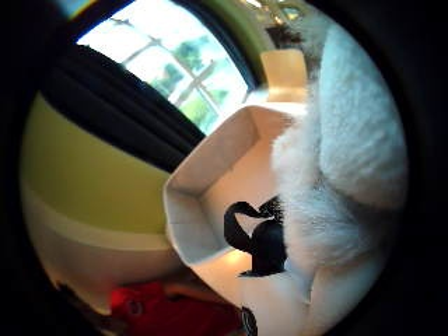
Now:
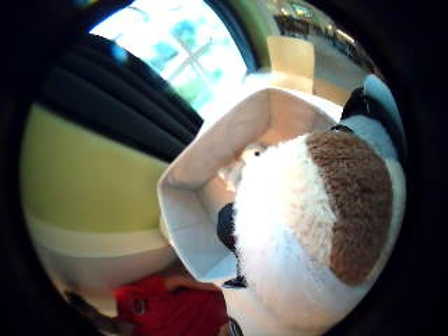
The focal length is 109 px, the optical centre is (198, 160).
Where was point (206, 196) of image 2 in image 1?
[205, 201]
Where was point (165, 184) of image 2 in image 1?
[170, 186]
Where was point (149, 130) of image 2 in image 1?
[159, 146]
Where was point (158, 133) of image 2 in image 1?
[167, 148]
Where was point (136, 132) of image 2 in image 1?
[148, 146]
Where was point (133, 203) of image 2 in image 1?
[141, 207]
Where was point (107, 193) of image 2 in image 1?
[119, 195]
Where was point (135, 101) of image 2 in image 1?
[148, 121]
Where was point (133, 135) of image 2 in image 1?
[146, 149]
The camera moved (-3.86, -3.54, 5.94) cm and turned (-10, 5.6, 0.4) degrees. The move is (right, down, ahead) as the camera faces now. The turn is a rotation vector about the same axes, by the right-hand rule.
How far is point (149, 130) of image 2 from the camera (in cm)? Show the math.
Match in image 1: (159, 146)
Lens distortion: too large to triangulate
Depth ≈ 44.8 cm
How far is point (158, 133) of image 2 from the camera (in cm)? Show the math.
Match in image 1: (167, 148)
Lens distortion: small
Without the rotation = (167, 148) rotated by (10, -5.6, -0.4) degrees = (154, 128)
Parallax in y = 128 - 133 = -5 px, too small to triangulate
Depth ≈ 47.9 cm
